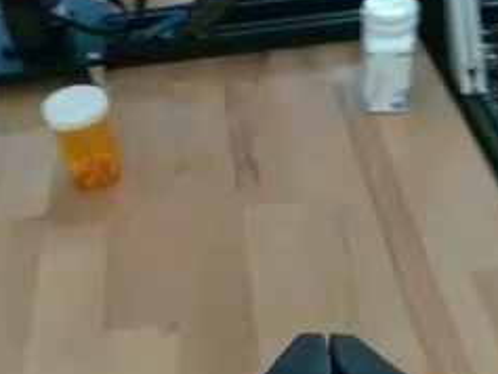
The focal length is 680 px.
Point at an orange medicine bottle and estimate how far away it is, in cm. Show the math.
Pixel: (78, 101)
Opposite edges: (71, 86), (91, 189)
Size in pixels = √((91 − 71)² + (189 − 86)²) = 105 px
True size ≈ 7.6 cm
Depth = focal length × true size ÷ size in pixels = 680 × 7.6 ÷ 105 = 49.2 cm
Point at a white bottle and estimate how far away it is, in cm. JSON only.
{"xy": [391, 7], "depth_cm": 51.2}
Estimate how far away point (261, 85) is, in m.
0.602
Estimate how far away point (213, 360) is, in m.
0.404
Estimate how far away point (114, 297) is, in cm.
44.3
